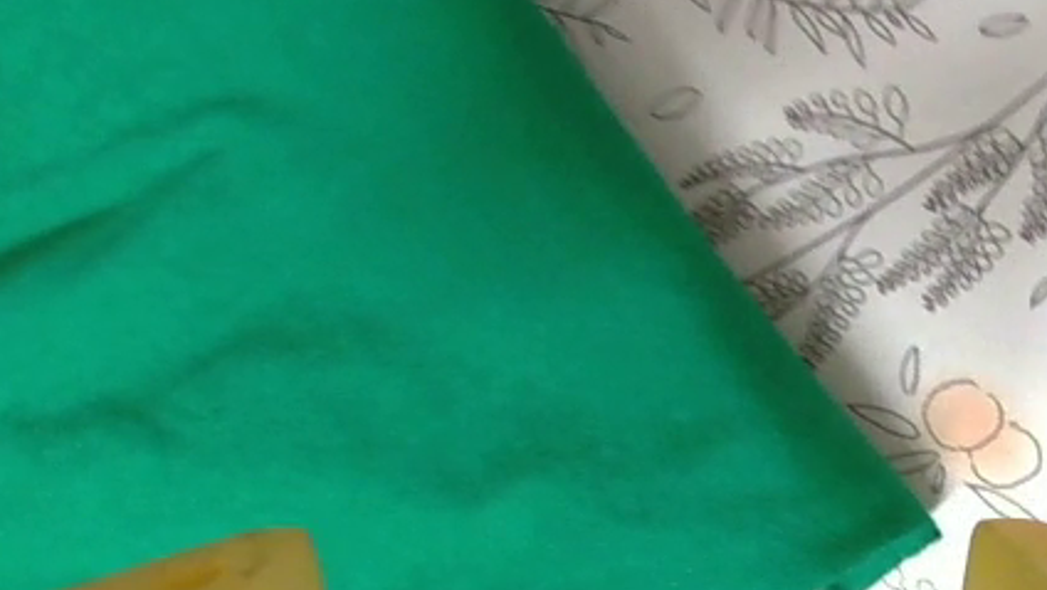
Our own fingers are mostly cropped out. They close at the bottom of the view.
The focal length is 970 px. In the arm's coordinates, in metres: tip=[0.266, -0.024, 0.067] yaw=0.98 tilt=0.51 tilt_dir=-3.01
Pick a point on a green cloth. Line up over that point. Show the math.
Green cloth: at (248, 220)
Where the gripper would land: (757, 426)
Gap right in the image ~ -0.093 m
Gap up in the image ~ 0.028 m
Image right, in the arm's axes = (cos(yaw), sin(yaw)) = (cos(0.98), sin(0.98)) = (0.557, 0.830)
Image up, in the arm's axes = (-sin(yaw), cos(yaw)) = (-0.830, 0.557)
Move = gap right * image right + gap up * image up = -0.093 * (0.557, 0.830) + 0.028 * (-0.830, 0.557) = (-0.075, -0.062) m
Goal = tip + move = (0.266, -0.024) + (-0.075, -0.062) = (0.191, -0.086) m
Distance to move = sqrt((-0.075)**2 + (-0.062)**2) = 0.097 m
Lined up before the move (within 0.02 m)? 0.097 >= 0.02, so no
